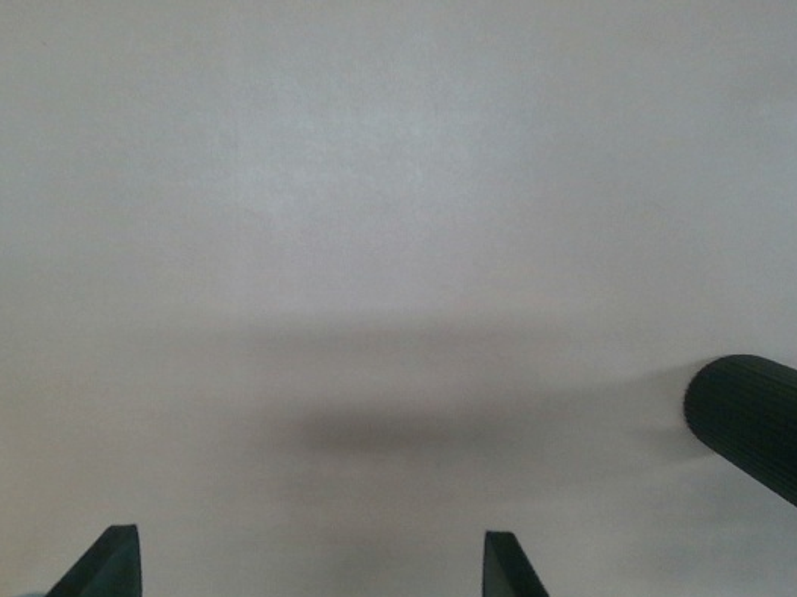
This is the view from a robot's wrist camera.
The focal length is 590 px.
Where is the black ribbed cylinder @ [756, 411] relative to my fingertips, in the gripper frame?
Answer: Right by 0.324 metres, then down by 0.036 metres, then forward by 0.280 metres
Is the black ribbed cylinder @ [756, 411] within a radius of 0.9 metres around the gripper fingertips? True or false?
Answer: True
